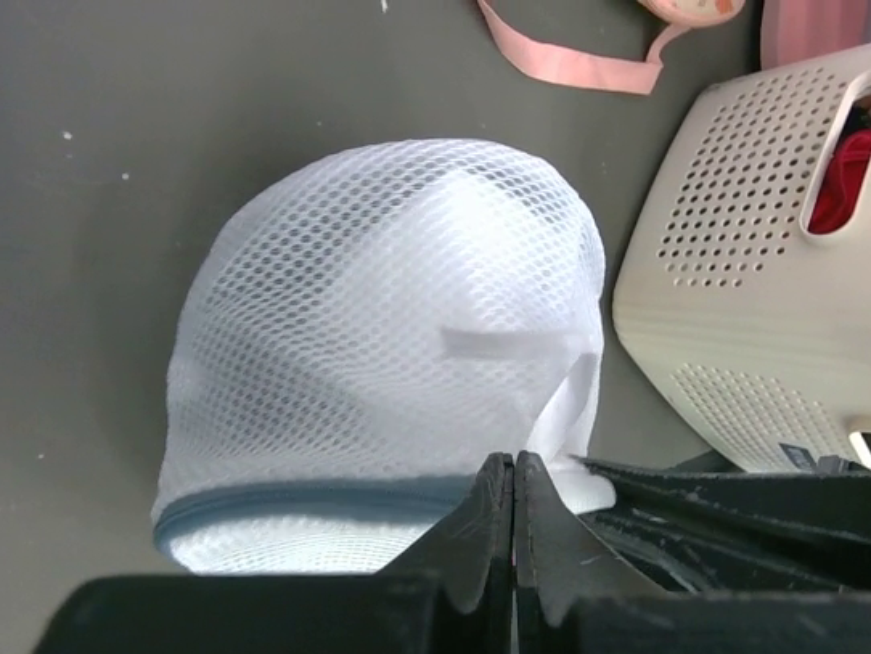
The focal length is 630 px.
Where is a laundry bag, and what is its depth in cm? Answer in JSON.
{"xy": [392, 317], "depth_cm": 19.0}
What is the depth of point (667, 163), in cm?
45.6
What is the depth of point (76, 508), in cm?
24.4
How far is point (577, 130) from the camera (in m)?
0.406
